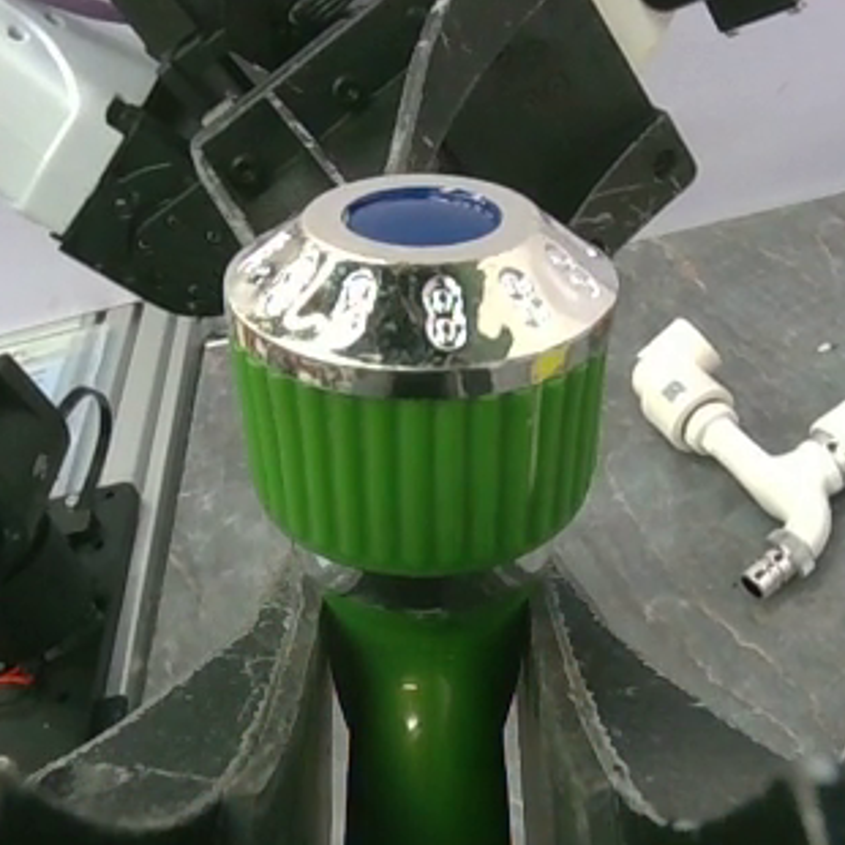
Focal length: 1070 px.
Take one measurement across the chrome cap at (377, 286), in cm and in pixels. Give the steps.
Actual size ≈ 3.7 cm
Edges: (224, 286), (617, 286)
Apparent size = 617 − 224 = 393 px
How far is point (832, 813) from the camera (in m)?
0.036
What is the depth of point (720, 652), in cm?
45.3
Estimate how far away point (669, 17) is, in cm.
28.6
